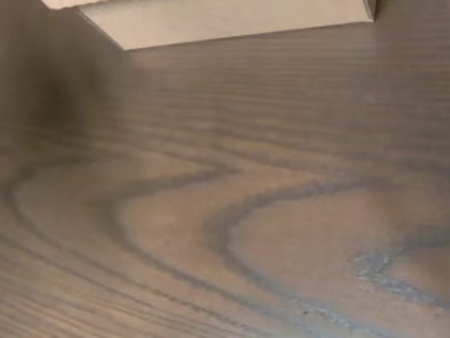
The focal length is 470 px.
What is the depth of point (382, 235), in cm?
24.9
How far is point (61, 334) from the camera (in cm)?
33.1
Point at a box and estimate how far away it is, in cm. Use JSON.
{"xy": [153, 6], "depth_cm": 28.9}
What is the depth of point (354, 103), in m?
0.272
